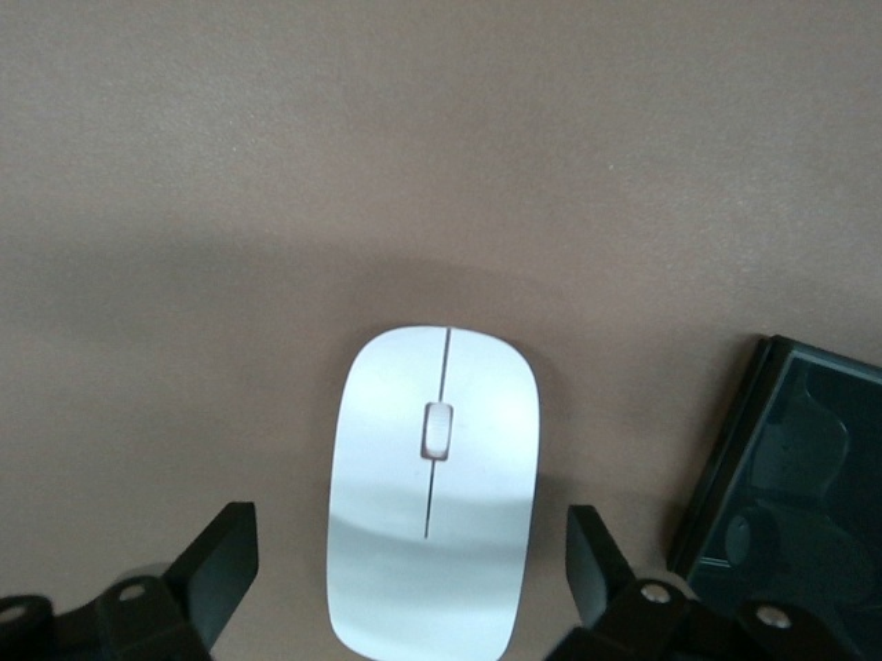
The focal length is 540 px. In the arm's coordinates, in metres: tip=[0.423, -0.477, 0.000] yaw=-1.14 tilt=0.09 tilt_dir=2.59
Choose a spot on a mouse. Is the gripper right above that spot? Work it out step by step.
Mouse: pixel (434, 497)
Spot straight below the gripper: (411, 538)
Offset right in the picture ≈ 0.010 m
Offset up in the picture ≈ 0.022 m
Picture right, in the arm's axes = (cos(yaw), sin(yaw)) = (cos(-1.14), sin(-1.14)) = (0.418, -0.909)
Picture up, in the arm's axes = (-sin(yaw), cos(yaw)) = (0.909, 0.418)
Move = offset right × picture right + offset up × picture up = 0.010 × (0.418, -0.909) + 0.022 × (0.909, 0.418) = (0.024, 0.000) m
New position = tip + move = (0.423, -0.477) + (0.024, 0.000) = (0.447, -0.477) m
Length of the move = √(0.024² + 0.000²) = 0.024 m
Lined up (within 0.02 m)? 0.024 ≥ 0.02, so no
